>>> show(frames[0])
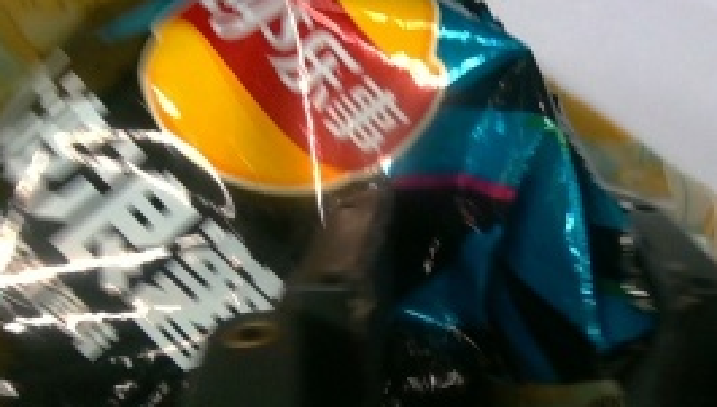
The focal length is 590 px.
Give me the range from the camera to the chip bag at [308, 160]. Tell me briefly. Roughly 3.6 inches from the viewpoint.
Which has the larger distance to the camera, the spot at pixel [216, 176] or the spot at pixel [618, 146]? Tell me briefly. The spot at pixel [618, 146], by depth.
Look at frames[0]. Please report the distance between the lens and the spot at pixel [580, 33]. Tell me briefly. 8.0 inches, roughly.
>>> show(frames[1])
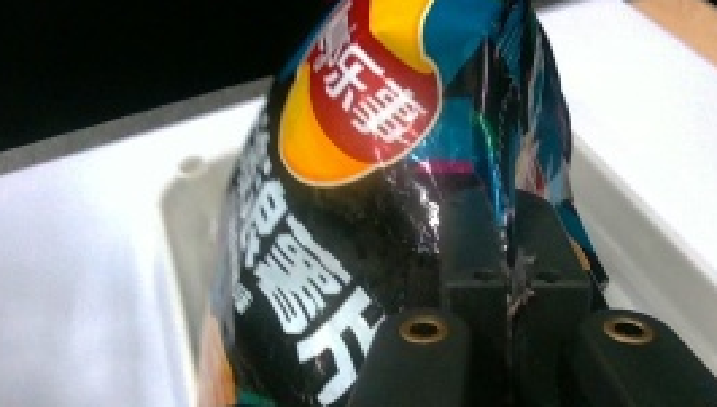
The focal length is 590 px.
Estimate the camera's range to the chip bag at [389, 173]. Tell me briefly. Estimated at 4.4 inches.
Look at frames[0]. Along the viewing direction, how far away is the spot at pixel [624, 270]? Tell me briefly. Maybe 3.1 inches.
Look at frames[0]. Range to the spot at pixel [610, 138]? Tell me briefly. About 6.9 inches.
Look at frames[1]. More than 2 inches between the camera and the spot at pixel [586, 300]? yep
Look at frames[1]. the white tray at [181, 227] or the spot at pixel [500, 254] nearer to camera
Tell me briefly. Should be the spot at pixel [500, 254].
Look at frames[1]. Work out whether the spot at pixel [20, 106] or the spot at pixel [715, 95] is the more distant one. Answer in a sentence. The spot at pixel [20, 106] is further.
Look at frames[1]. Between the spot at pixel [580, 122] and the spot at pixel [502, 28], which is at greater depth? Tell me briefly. The spot at pixel [580, 122], by depth.
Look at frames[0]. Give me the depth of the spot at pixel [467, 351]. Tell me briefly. Estimated at 3.4 inches.
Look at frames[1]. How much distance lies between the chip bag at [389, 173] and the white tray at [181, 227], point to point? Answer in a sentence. They're about 8.6 inches apart.
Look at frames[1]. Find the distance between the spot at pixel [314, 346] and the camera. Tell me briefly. Estimated at 4.7 inches.
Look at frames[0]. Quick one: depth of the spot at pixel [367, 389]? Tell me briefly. Somewhere near 2.9 inches.
